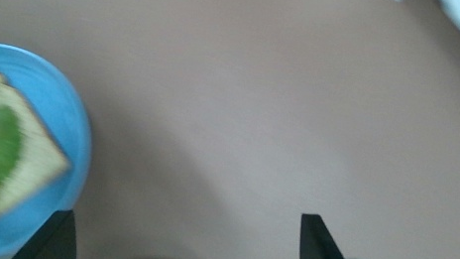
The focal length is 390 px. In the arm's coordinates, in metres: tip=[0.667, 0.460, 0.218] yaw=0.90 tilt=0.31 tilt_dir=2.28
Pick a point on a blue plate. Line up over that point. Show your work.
Blue plate: pixel (52, 96)
Spot straight below the gripper: (191, 183)
Offset right in the picture ≈ -0.137 m
Offset up in the picture ≈ 0.087 m
Picture right, in the arm's axes = (cos(yaw), sin(yaw)) = (cos(0.90), sin(0.90)) = (0.622, 0.783)
Picture up, in the arm's axes = (-sin(yaw), cos(yaw)) = (-0.783, 0.622)
Move = offset right · picture right + offset up · picture up = -0.137 · (0.622, 0.783) + 0.087 · (-0.783, 0.622) = (-0.153, -0.053) m
Goal = tip + move = (0.667, 0.460) + (-0.153, -0.053) = (0.514, 0.407) m
Length of the move = √((-0.153)² + (-0.053)²) = 0.162 m
Lined up before moving (within 0.02 m)? 0.162 ≥ 0.02, so no
